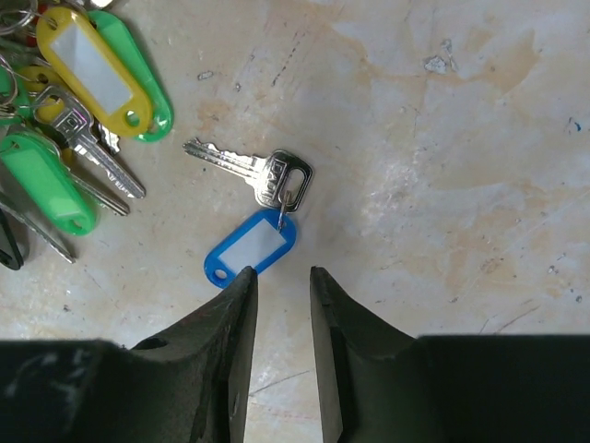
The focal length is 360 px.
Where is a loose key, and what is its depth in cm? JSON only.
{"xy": [248, 168], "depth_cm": 14.9}
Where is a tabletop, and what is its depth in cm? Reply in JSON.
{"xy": [443, 137], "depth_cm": 14.0}
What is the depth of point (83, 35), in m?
0.127
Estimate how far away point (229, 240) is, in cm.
16.0
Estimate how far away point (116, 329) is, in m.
0.184
